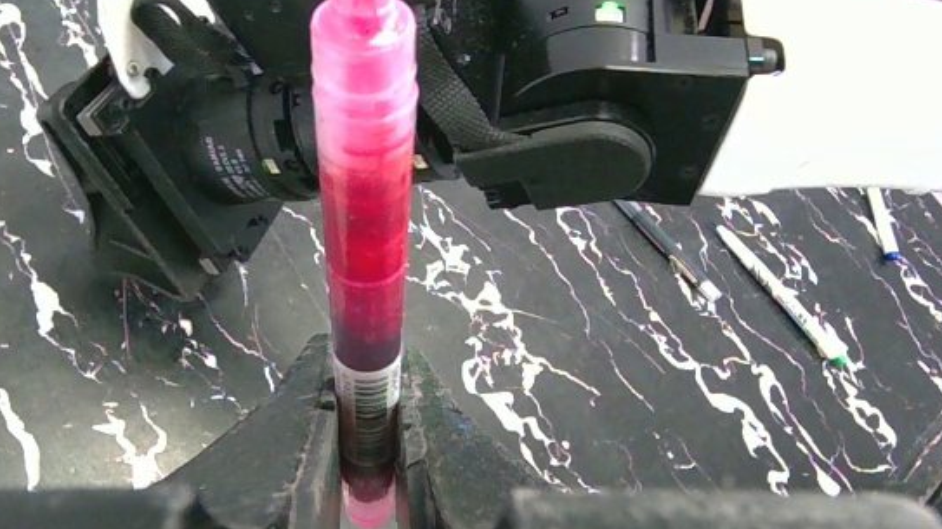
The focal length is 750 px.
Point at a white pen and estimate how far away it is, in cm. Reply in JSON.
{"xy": [824, 340], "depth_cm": 54.0}
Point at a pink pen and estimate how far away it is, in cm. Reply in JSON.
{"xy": [365, 92], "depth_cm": 7.0}
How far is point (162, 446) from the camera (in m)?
0.355
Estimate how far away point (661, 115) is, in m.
0.210
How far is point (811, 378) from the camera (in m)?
0.523
